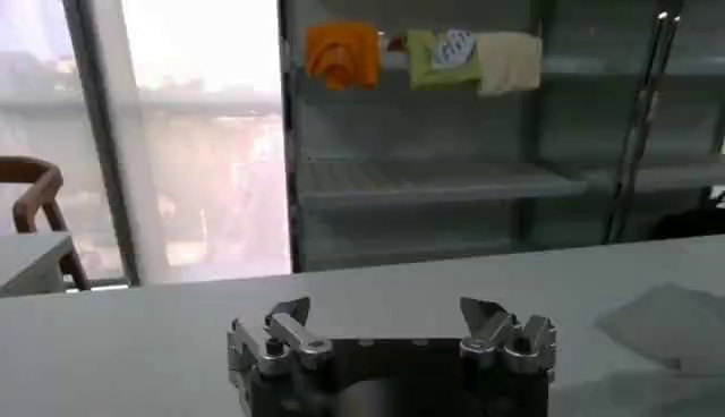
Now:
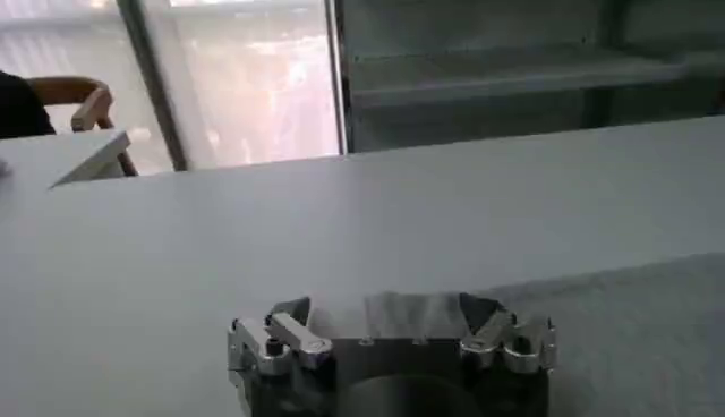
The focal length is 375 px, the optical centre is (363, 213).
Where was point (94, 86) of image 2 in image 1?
[46, 169]
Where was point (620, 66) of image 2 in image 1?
[536, 180]
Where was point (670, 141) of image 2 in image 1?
[551, 271]
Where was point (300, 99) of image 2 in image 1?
[257, 189]
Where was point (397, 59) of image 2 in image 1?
[347, 161]
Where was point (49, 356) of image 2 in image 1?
out of view
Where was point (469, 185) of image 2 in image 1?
[381, 314]
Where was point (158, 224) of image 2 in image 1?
[87, 352]
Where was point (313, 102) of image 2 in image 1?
[269, 193]
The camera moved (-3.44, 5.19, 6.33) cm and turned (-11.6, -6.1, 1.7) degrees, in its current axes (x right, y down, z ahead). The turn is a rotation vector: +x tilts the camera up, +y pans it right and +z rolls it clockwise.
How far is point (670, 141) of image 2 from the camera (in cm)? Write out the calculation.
In image 1: (551, 271)
Lens distortion: small
Corrected for the turn = (551, 271) rotated by (11.6, 6.1, -1.7) degrees = (603, 189)
Shift in x = 603 − 670 = -67 px
Pixels from centre = 603 − 363 = 240 px
Depth = (focal length × move right − pixels from centre × move ahead) ÷ shift = (375 × (-3.44) − 240 × 6.33) ÷ (-67) = (-1290 − 1519.2) ÷ (-67) = -2809.2 ÷ (-67) = 41.9 cm
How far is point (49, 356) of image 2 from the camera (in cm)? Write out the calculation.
In image 1: out of view, so can't triangulate
Estimated depth ≈ 20.9 cm
